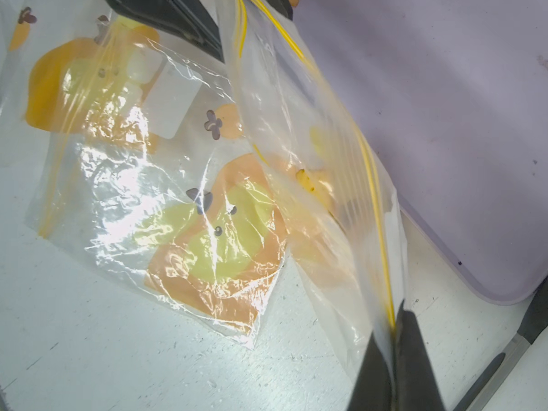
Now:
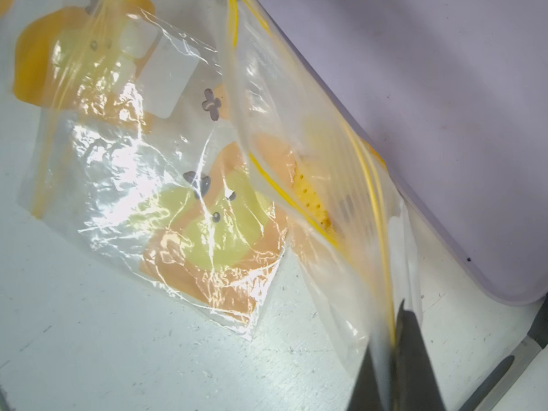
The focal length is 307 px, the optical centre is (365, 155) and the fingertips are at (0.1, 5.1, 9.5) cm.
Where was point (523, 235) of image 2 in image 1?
[510, 237]
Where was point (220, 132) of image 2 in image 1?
[221, 151]
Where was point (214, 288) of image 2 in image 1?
[216, 299]
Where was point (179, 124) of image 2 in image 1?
[182, 145]
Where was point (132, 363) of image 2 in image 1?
[138, 376]
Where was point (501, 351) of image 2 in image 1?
[493, 349]
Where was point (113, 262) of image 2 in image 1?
[118, 278]
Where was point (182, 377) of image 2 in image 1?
[187, 387]
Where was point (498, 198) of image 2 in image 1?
[486, 204]
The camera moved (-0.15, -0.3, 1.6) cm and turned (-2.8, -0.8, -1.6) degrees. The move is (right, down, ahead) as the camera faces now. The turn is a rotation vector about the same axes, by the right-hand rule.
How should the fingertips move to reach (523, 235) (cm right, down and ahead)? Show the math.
Same point in image 1: (510, 237)
Lens distortion: small
Corrected for the turn = (510, 237) rotated by (2.8, 0.8, 1.6) degrees = (511, 226)
Parallax in x = 511 - 523 = -12 px
Pixels from centre = 511 - 365 = 146 px
Depth = (focal length * move right - pixels from centre * move ahead) / parallax = (307 * (-0.15) - 146 * 1.6) / (-12) = (-46.05 - 233.6) / (-12) = -279.65 / (-12) = 23.3 cm
Right of the camera ~ 11.9 cm
Down from the camera ~ 5.6 cm
Offset = (right, down, depth) - fingertips = (11.9, 5.6, 23.3) - (0.1, 5.1, 9.5) = (11.8, 0.5, 13.8) cm
Would the fingertips close on that exact spot? no
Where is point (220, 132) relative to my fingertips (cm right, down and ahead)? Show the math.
Same point in image 1: (221, 151)
Lens distortion: small
Corrected for the turn = (221, 151) rotated by (2.8, 0.8, 1.6) degrees = (226, 132)
Parallax in x = 226 - 220 = 6 px, too small to triangulate
Depth by eye ~ 26.2 cm
Right of the camera ~ -12.5 cm
Down from the camera ~ -1.8 cm
Offset = (right, down, depth) - fingertips = (-12.5, -1.8, 26.2) - (0.1, 5.1, 9.5) = (-12.6, -6.9, 16.7) cm
Would the fingertips close on that exact spot? no
